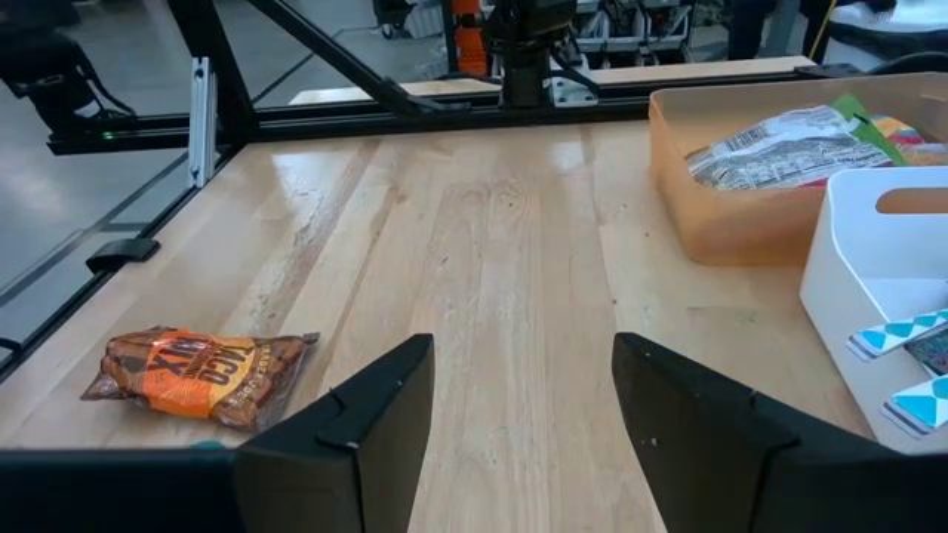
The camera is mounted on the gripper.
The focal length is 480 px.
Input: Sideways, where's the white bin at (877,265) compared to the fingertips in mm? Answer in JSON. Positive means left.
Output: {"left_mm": -250}
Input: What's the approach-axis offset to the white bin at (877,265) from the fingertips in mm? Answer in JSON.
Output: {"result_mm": 195}
